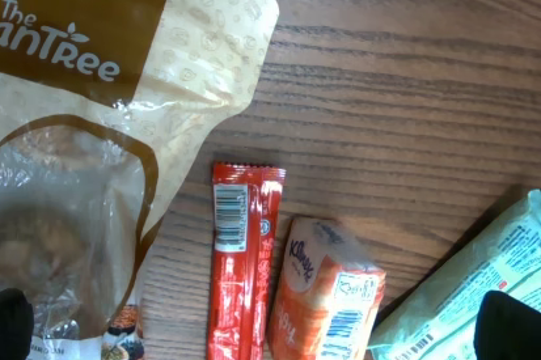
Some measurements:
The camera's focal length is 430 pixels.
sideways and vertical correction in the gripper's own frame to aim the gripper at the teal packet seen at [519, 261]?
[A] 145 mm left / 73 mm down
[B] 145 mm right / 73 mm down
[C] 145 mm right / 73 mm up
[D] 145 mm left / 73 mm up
B

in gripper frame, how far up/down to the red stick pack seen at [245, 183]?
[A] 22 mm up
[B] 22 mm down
B

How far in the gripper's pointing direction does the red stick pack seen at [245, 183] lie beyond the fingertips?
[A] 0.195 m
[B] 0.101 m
B

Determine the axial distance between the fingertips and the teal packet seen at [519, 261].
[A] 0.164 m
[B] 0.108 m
B

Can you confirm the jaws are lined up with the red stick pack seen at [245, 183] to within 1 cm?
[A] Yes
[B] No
B

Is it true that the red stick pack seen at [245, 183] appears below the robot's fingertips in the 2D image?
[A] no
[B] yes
A

